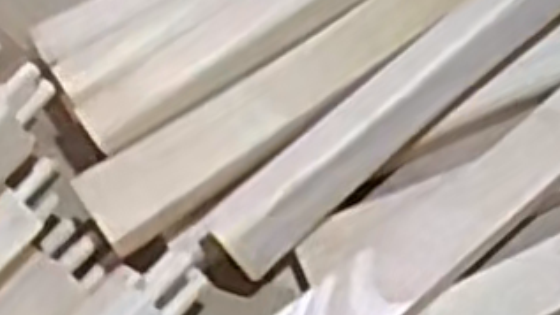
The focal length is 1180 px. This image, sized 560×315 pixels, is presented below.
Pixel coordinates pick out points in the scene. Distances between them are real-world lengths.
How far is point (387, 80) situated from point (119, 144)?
0.162m

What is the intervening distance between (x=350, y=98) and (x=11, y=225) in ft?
0.683

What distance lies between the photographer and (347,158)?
2.310ft

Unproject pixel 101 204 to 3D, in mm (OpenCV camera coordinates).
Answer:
(-102, 27, 683)

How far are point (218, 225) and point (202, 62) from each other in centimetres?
9.6

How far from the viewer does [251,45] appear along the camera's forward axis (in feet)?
2.302

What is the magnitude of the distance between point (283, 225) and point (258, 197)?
2.3 cm

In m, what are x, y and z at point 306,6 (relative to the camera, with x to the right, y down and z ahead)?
(0.016, -0.090, 0.704)

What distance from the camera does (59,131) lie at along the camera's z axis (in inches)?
30.74

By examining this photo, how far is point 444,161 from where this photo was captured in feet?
2.420

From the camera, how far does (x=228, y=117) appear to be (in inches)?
27.24

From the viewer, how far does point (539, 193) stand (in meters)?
0.693

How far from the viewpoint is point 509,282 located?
689 mm

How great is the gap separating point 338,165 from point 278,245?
0.059 m

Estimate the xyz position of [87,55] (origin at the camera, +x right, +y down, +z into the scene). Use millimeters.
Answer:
(-113, -60, 699)

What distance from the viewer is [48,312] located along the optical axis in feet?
2.305

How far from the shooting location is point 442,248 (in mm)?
673

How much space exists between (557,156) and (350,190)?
12.7 cm
